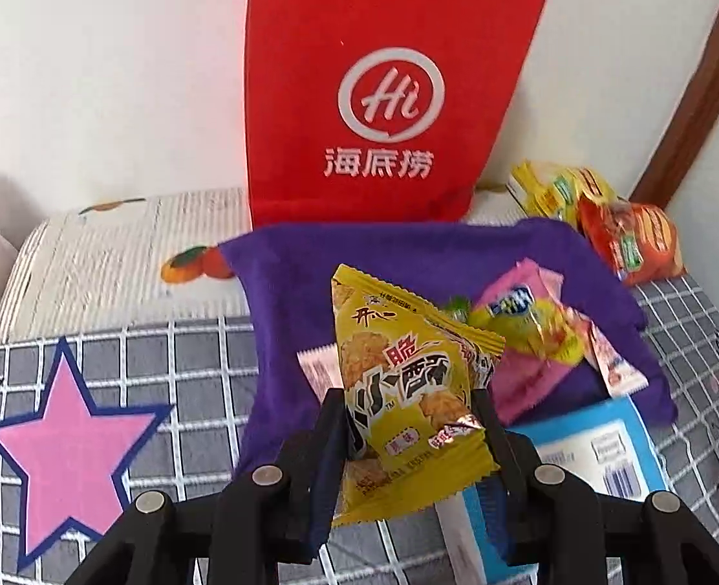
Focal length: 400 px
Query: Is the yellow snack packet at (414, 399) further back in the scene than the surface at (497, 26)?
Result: No.
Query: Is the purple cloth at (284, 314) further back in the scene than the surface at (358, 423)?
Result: Yes.
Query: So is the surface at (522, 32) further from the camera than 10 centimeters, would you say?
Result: Yes.
